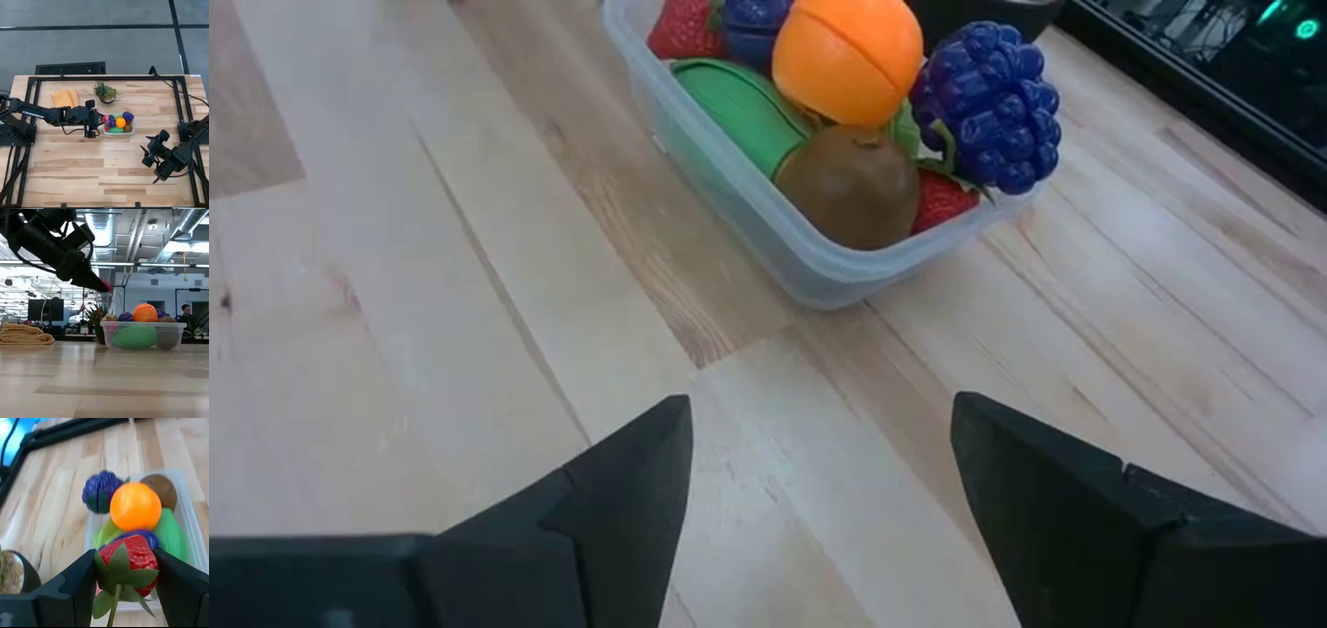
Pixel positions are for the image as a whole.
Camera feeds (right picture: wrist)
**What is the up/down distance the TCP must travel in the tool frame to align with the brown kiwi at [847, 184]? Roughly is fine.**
3 cm up.

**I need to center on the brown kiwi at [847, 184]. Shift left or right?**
Right.

